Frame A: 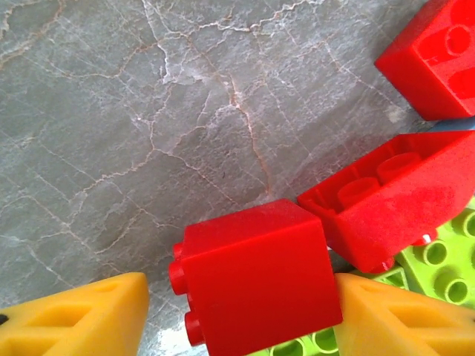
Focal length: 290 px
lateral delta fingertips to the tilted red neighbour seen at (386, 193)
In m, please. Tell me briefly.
0.041 m to the right, approximately.
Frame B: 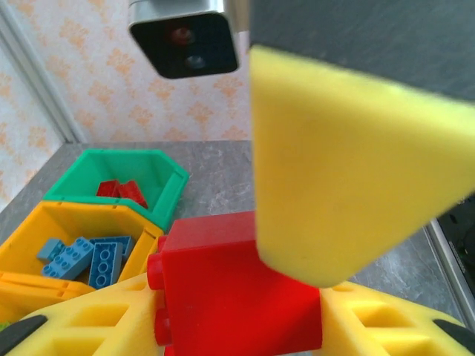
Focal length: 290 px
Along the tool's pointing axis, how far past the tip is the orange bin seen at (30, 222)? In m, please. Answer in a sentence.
I'd say 0.256 m.
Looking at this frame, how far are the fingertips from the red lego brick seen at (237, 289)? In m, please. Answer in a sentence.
I'd put it at 0.021 m.
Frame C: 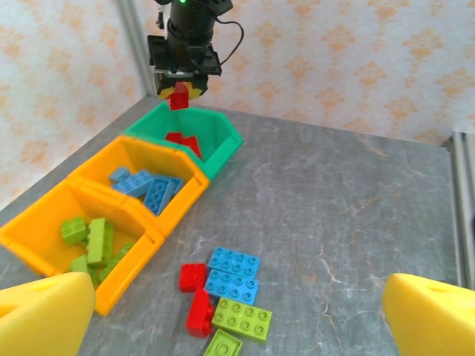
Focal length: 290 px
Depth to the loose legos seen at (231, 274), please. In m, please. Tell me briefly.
Maybe 0.375 m.
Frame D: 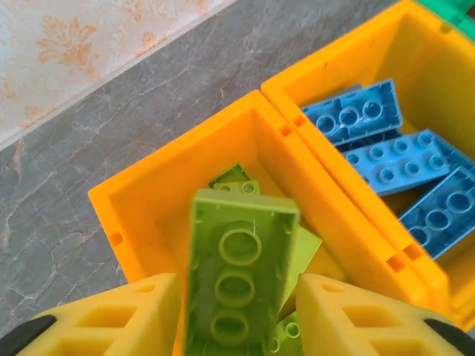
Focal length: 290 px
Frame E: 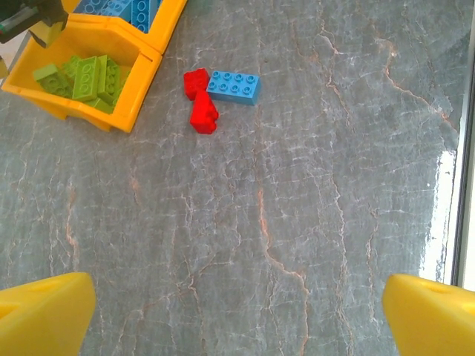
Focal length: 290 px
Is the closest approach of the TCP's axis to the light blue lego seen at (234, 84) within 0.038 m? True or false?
True.
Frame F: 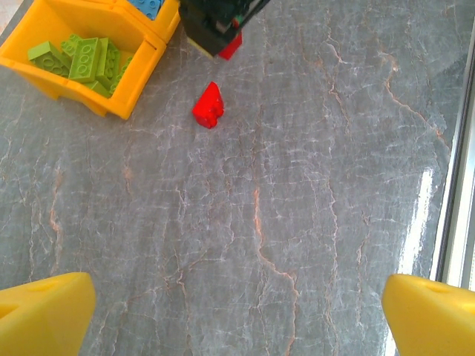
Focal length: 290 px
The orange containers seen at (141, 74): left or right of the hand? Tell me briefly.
From what I can see, left.
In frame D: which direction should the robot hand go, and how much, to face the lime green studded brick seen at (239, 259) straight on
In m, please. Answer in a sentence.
I'd say 0.001 m to the right and 0.009 m up.
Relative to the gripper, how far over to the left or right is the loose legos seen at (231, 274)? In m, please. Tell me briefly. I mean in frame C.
0.007 m to the left, roughly.
